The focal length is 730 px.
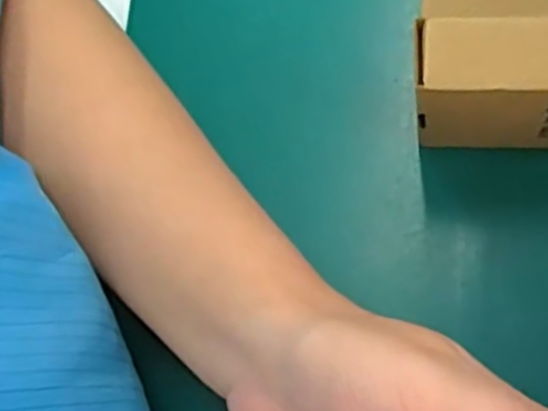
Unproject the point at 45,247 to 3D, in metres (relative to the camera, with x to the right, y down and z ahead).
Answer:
(-0.070, 0.015, 0.253)

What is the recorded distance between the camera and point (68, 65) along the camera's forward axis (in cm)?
30.1

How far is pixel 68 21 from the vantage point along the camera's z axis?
316mm

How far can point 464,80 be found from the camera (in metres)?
0.24

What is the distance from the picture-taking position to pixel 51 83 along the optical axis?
296mm

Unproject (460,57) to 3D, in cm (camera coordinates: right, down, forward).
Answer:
(6.3, -4.9, 24.4)

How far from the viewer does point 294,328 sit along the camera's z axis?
8.66 inches

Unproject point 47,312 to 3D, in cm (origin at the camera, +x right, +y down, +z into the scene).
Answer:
(-6.7, 3.4, 24.2)

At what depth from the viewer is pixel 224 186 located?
0.895 feet

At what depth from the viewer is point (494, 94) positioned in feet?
0.80

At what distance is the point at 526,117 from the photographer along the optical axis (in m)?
0.27

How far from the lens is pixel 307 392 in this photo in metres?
0.21
